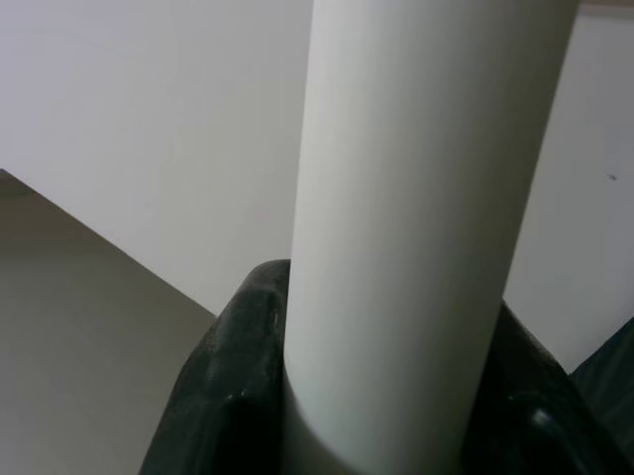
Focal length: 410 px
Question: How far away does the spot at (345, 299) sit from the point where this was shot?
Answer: Approx. 5.5 centimetres

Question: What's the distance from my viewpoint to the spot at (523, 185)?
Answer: Approx. 6.0 centimetres

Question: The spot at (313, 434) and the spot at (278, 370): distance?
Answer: Approx. 1.1 centimetres

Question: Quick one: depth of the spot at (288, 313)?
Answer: Approx. 6.2 centimetres

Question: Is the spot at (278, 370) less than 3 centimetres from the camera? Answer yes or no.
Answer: No

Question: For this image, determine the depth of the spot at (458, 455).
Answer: Approx. 6.4 centimetres

